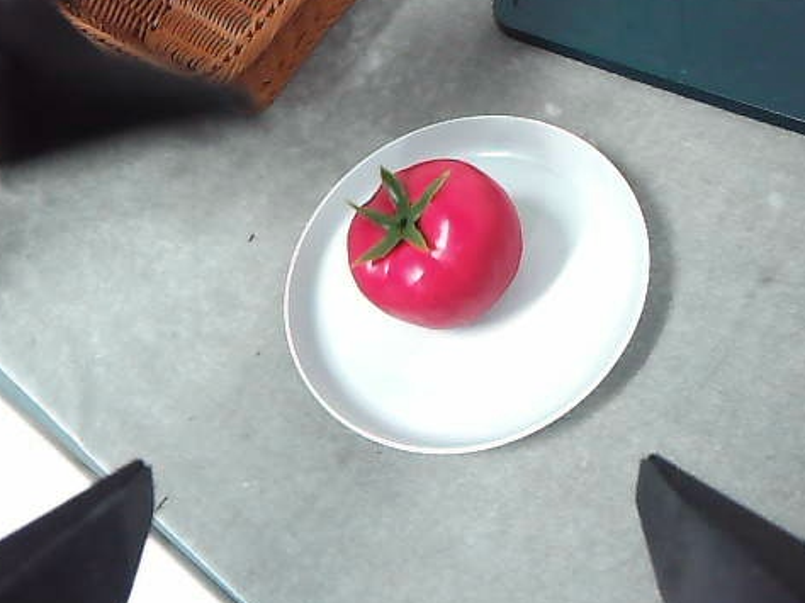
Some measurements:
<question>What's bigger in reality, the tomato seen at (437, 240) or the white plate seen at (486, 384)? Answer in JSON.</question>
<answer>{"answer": "white plate"}</answer>
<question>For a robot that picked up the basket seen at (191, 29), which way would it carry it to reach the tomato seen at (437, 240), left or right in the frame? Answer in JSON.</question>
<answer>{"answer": "right"}</answer>
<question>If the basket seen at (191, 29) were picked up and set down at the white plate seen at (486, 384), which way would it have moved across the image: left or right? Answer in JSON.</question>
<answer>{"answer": "right"}</answer>
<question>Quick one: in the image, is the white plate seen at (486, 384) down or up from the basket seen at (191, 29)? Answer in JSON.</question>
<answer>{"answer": "down"}</answer>
